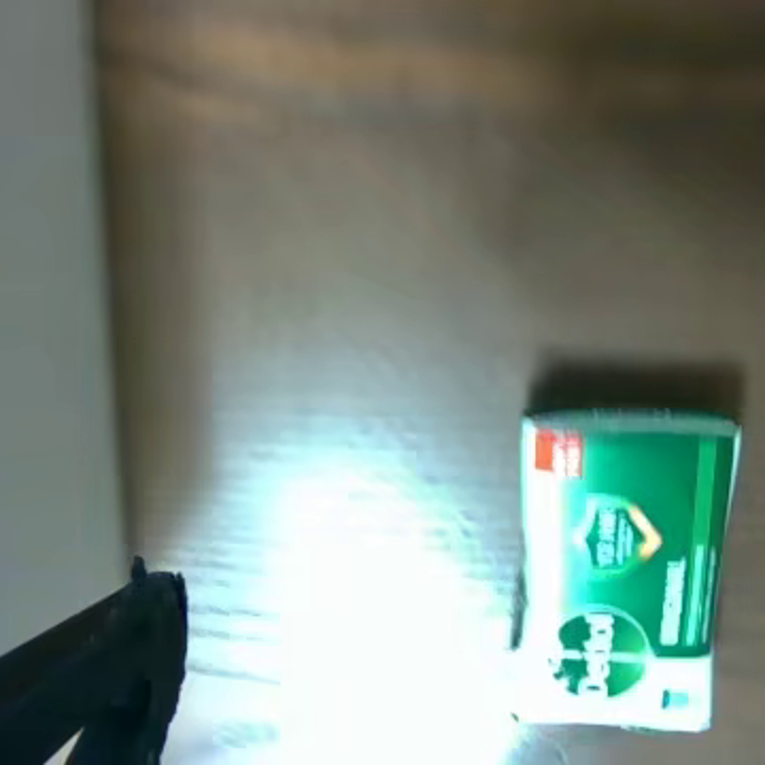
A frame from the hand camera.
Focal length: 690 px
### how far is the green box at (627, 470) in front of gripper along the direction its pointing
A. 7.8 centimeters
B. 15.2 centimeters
A. 7.8 centimeters

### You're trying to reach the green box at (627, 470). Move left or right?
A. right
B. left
A. right

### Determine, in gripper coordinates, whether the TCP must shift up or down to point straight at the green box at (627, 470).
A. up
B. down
B. down

